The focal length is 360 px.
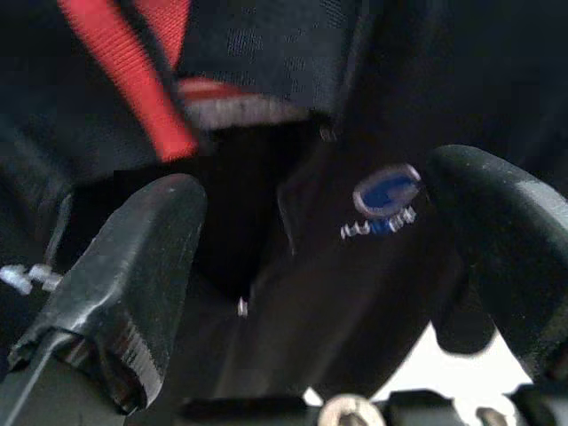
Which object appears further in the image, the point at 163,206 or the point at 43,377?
the point at 163,206

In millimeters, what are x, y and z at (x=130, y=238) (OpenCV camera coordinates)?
(-28, 6, 67)

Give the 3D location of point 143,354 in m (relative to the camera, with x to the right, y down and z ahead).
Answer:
(-0.025, 0.027, 0.065)

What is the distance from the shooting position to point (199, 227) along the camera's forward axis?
91 mm

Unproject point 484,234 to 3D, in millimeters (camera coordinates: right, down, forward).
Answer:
(44, 6, 79)

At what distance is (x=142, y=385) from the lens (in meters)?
0.07

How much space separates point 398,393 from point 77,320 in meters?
0.06

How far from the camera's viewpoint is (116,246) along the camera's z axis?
65mm

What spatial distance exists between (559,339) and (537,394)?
0.035ft

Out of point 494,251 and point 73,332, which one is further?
point 494,251

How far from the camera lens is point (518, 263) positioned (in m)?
0.07

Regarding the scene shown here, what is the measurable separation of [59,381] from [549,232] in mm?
85

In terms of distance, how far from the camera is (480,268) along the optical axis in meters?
0.08

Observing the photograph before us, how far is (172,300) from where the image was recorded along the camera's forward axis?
0.07 meters

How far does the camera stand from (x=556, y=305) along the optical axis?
0.06 meters

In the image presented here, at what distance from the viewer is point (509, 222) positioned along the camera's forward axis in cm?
7.2

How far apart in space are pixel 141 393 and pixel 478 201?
0.08m

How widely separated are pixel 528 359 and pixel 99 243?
0.08m

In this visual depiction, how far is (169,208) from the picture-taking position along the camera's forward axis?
0.257 feet

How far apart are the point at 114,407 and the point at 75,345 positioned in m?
0.02
